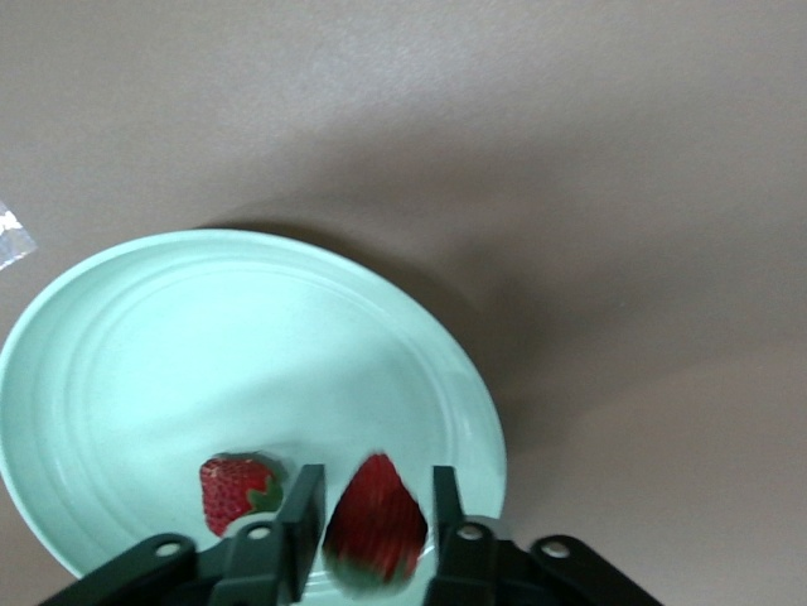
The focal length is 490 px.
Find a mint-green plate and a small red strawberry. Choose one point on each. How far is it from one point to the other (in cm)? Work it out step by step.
Mint-green plate: pixel (180, 347), depth ≈ 19.2 cm
Small red strawberry: pixel (240, 485), depth ≈ 19.5 cm
Gap in the image plane ≈ 6.0 cm
Depth gap = 19.5 - 19.2 = 0.3 cm
Distance = √(gap in the image plane² + depth gap²) = √(6.0² + 0.3²) = 6.0 cm
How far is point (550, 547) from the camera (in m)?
0.109
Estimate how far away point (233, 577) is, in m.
0.093
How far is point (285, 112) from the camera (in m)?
0.165
